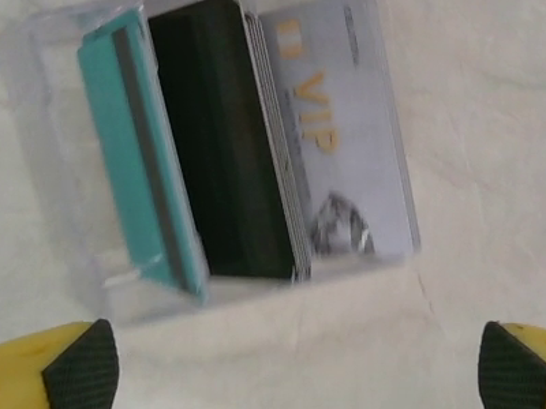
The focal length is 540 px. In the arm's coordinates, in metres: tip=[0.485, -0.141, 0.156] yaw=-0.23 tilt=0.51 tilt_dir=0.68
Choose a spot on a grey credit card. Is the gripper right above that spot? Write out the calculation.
Grey credit card: at (326, 57)
Spot straight below the gripper: (208, 241)
Gap right in the image ≈ 0.035 m
Gap up in the image ≈ 0.060 m
Image right, in the arm's axes = (cos(yaw), sin(yaw)) = (cos(-0.23), sin(-0.23)) = (0.974, -0.228)
Image up, in the arm's axes = (-sin(yaw), cos(yaw)) = (0.228, 0.974)
Move = gap right * image right + gap up * image up = 0.035 * (0.974, -0.228) + 0.060 * (0.228, 0.974) = (0.048, 0.050) m
New position = tip + move = (0.485, -0.141) + (0.048, 0.050) = (0.533, -0.091) m
Length of the move = sqrt(0.048^2 + 0.050^2) = 0.069 m
Lined up (within 0.02 m)? 0.069 >= 0.02, so no
